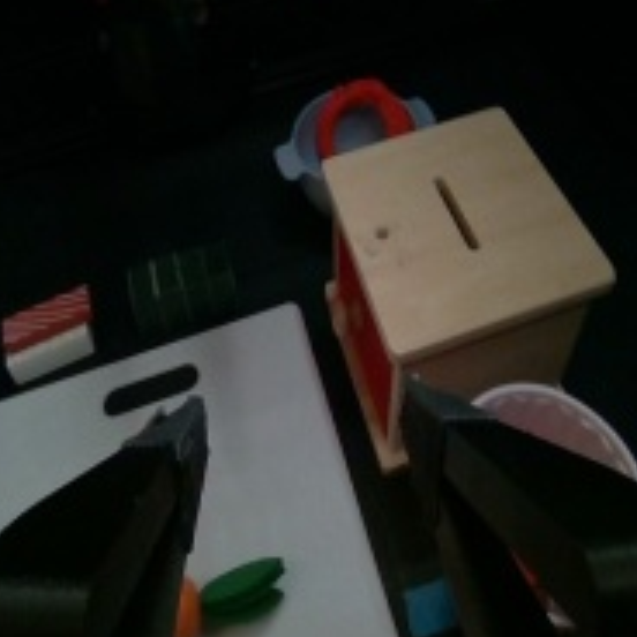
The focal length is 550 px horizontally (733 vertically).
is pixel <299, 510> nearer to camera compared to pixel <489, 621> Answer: Nope.
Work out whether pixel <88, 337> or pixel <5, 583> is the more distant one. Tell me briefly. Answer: Pixel <88, 337> is the farther one.
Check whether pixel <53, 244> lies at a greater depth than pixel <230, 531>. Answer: Yep.
